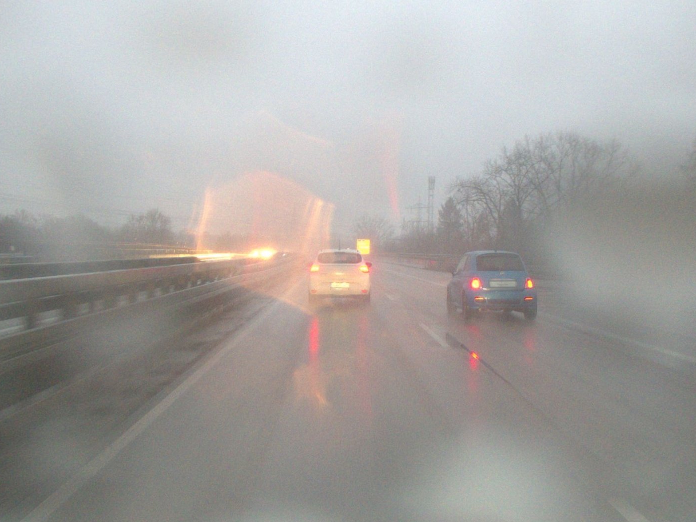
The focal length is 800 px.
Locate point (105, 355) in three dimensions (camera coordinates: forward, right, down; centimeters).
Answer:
(1041, -311, 115)

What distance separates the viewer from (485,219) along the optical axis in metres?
16.7

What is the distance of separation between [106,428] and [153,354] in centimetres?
429

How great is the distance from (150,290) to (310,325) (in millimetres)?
5042

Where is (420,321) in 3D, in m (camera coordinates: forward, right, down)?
(16.92, 1.53, 1.22)

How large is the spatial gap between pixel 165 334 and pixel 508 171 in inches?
305

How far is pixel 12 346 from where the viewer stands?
6756mm

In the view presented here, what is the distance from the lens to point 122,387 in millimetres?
9129

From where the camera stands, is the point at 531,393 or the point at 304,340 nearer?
the point at 531,393

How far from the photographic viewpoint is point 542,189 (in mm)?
16563

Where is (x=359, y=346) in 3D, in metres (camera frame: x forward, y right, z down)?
(20.92, 0.31, 2.12)

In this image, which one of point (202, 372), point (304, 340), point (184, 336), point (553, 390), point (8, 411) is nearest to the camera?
point (8, 411)

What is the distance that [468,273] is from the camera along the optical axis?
1679 centimetres

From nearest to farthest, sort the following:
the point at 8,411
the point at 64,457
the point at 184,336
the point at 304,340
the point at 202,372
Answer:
the point at 64,457, the point at 8,411, the point at 202,372, the point at 184,336, the point at 304,340

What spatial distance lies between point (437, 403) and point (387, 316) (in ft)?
42.1

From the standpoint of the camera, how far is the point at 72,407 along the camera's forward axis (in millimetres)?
7856

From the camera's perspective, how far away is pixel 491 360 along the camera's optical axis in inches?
652

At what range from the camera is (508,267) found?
54.5 ft

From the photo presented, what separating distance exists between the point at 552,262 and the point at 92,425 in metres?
11.7

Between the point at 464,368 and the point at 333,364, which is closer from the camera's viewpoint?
the point at 464,368

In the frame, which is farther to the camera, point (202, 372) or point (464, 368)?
point (464, 368)

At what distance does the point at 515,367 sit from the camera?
16515 millimetres

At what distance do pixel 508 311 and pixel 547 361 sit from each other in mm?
1280
